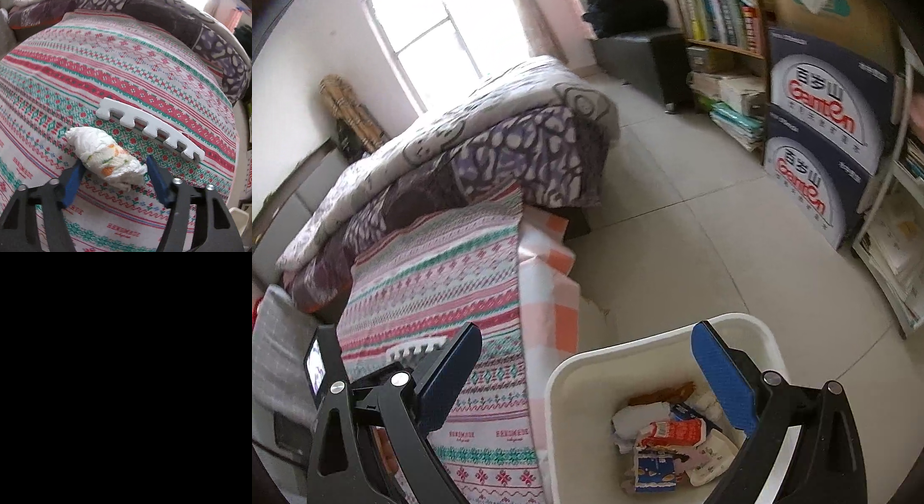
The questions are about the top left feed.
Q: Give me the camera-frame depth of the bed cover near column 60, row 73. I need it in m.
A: 0.152 meters
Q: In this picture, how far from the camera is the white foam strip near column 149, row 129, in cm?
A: 12.8 centimeters
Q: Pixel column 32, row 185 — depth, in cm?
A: 9.3 centimeters
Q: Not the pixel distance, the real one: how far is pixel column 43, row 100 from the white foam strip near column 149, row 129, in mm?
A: 142 millimeters
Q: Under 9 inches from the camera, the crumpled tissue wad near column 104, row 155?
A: Yes
